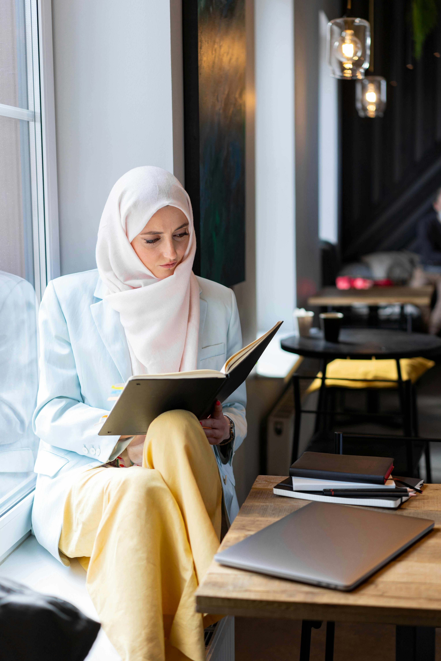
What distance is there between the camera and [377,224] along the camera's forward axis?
22.6ft

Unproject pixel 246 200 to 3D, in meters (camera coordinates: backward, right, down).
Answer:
(-2.68, 0.11, -0.56)

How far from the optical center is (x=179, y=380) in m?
1.09

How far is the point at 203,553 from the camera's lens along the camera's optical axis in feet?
3.61

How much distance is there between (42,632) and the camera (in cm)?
120

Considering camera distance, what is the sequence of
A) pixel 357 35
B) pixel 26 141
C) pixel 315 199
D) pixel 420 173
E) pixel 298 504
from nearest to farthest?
pixel 298 504
pixel 26 141
pixel 357 35
pixel 315 199
pixel 420 173

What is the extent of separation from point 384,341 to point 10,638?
2.11m

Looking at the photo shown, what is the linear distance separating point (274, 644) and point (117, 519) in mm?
1094

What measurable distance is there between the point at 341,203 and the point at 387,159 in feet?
2.20

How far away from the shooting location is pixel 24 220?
165cm

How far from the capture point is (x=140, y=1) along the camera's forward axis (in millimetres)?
1687

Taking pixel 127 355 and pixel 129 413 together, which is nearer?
pixel 129 413

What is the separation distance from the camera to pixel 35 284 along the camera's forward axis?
171 centimetres

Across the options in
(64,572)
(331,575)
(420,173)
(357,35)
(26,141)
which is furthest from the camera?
(420,173)

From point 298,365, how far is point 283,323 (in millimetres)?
348

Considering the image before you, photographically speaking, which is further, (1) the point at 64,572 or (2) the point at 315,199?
(2) the point at 315,199

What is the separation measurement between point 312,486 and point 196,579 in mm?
269

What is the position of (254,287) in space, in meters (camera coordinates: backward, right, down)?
(-2.94, 0.16, -0.20)

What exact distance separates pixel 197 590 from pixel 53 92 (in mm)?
1468

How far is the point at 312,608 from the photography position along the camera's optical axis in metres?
0.77

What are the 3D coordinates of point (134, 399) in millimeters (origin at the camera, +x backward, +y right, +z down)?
(-1103, -152, 122)

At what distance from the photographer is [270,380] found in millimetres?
3201

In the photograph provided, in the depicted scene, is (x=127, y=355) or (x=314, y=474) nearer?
(x=314, y=474)
